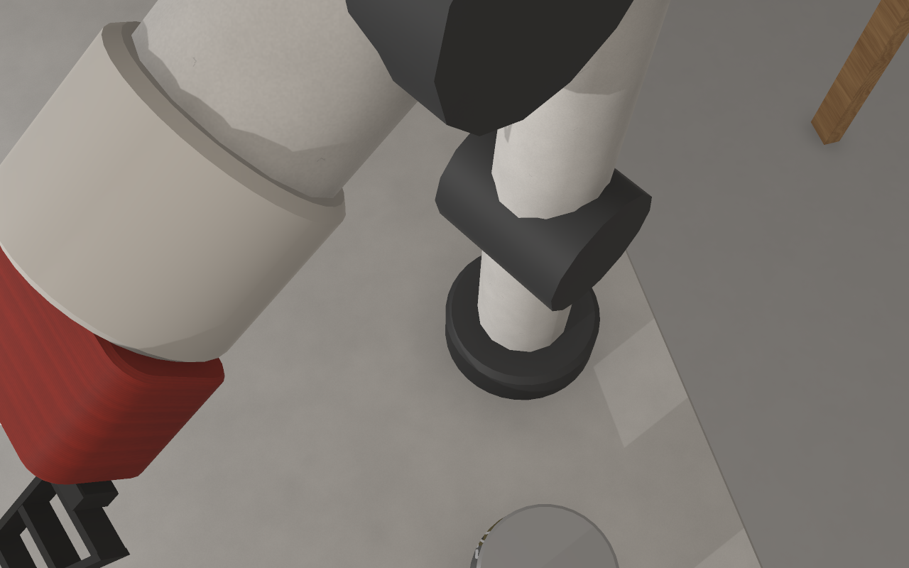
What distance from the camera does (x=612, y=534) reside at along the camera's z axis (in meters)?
0.568

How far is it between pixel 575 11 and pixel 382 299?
45.1cm

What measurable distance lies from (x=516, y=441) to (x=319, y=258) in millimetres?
195

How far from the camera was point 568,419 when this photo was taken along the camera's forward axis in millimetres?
603

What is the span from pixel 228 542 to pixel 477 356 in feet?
0.636

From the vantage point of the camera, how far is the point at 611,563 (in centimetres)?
45.5

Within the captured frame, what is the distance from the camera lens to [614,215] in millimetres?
442

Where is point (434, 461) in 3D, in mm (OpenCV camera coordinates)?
(-13, 116, 589)

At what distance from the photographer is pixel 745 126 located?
1889 millimetres

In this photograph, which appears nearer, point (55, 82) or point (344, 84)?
point (344, 84)

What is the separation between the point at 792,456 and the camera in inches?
61.27

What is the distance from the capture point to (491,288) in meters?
0.540

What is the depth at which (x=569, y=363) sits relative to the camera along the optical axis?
0.585 m

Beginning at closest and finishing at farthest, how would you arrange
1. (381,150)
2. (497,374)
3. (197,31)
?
(197,31)
(497,374)
(381,150)

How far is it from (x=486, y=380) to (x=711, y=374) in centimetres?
112.8

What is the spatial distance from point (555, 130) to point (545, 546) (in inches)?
8.27

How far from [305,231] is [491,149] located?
0.262m

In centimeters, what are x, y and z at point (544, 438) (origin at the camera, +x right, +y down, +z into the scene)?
(5.9, 10.2, 59.7)

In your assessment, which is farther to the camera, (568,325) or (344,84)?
(568,325)

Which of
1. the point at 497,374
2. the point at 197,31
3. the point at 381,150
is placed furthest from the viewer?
the point at 381,150

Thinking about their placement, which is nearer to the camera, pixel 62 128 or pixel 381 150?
pixel 62 128

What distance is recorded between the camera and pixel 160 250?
0.648 ft

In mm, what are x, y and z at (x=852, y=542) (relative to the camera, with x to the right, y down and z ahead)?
(654, 424, 1490)
